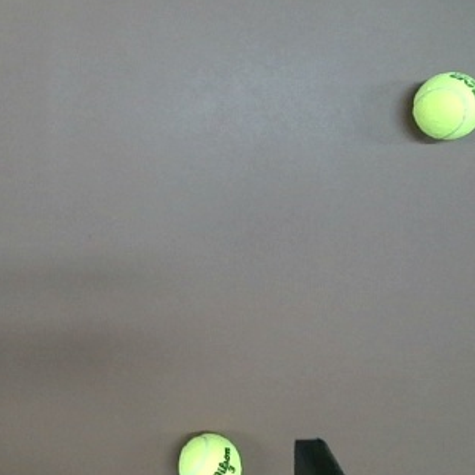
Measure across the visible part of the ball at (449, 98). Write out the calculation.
Actual span: about 6.6 cm
Opposite edges: (449, 72), (449, 140)
Apparent span = 140 - 72 = 68 px
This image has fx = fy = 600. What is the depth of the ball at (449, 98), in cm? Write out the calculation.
Depth = focal length * actual span / apparent span = 600 * 6.6 / 68 = 58.2 cm
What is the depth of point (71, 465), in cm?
67.8
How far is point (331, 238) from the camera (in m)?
0.643
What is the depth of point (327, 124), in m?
0.629
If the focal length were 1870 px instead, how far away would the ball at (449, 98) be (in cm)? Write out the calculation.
Depth = focal length * actual span / apparent span = 1870 * 6.6 / 68 = 181.5 cm
